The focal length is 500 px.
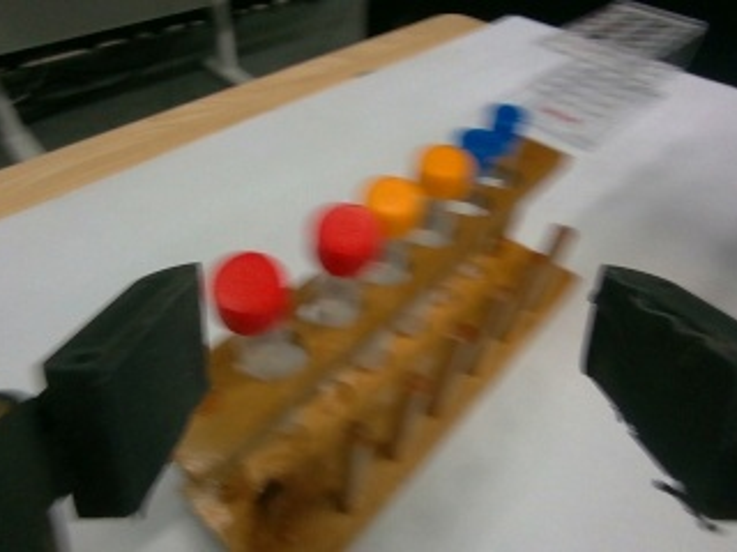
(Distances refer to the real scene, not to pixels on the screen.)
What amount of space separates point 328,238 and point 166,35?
2292 mm

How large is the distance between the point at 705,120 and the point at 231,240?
463mm

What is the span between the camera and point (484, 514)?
22.1cm

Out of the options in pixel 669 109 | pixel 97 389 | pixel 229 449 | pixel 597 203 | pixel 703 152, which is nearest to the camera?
pixel 97 389

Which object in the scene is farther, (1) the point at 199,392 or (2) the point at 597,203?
(2) the point at 597,203

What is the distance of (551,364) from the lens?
0.28 metres

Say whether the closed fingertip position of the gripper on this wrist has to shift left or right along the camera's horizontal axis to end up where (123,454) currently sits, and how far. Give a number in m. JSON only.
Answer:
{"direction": "left", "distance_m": 0.038}

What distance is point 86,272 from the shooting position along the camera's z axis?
303mm

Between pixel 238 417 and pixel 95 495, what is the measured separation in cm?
8.6

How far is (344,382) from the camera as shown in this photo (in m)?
0.24

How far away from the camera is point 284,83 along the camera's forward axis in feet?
1.77

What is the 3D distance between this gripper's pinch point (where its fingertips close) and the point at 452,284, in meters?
0.19

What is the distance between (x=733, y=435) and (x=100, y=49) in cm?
233.7

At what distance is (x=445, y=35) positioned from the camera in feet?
2.16

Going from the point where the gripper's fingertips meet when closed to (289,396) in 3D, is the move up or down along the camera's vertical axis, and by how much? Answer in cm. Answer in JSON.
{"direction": "down", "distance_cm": 3.1}

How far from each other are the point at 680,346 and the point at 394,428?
140 millimetres

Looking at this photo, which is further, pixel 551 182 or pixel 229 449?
pixel 551 182

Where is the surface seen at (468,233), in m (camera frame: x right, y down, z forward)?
(0.043, -0.019, 0.220)

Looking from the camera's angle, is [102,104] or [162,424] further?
[102,104]

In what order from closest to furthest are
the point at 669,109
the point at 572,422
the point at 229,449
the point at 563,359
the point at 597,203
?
the point at 229,449, the point at 572,422, the point at 563,359, the point at 597,203, the point at 669,109

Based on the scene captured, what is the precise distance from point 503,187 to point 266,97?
1.145 ft

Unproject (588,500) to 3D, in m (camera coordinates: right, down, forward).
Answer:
(0.099, 0.102, 0.228)

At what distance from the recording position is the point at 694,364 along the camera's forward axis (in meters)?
0.07

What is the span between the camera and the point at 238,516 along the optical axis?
19.6 cm

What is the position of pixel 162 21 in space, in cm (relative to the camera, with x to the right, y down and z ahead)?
(-83.5, -103.1, 198.4)

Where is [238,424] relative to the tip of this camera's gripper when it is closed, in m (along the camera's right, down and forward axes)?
(-0.045, 0.037, 0.036)

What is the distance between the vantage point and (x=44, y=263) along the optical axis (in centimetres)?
30.6
